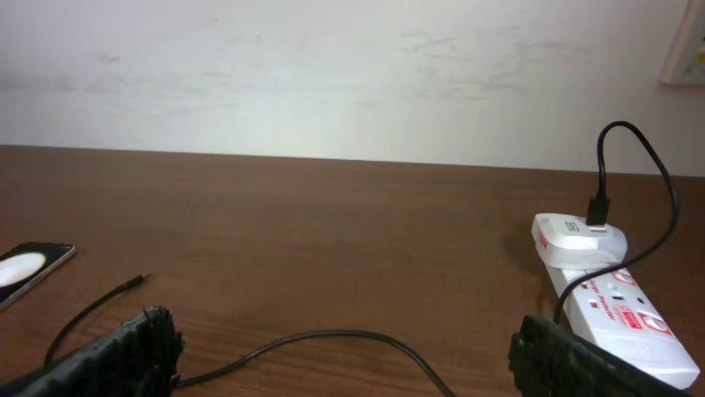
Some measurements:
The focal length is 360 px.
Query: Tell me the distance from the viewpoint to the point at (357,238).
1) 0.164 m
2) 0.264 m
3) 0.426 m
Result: 3
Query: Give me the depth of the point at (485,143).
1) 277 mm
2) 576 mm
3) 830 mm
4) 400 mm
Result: 2
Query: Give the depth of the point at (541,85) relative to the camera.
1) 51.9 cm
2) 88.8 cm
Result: 1
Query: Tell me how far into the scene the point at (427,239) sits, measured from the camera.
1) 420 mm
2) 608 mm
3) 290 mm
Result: 1
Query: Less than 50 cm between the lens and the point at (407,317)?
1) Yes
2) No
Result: 1
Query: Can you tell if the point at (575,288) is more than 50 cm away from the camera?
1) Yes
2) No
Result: 2
